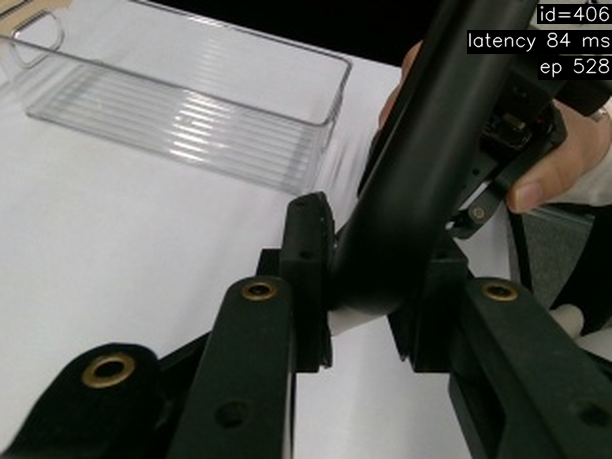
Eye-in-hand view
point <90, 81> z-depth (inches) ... 15
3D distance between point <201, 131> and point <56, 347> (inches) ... 8
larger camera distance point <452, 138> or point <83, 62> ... point <83, 62>
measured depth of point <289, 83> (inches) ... 17
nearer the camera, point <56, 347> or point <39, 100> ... point <56, 347>
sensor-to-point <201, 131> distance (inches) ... 15
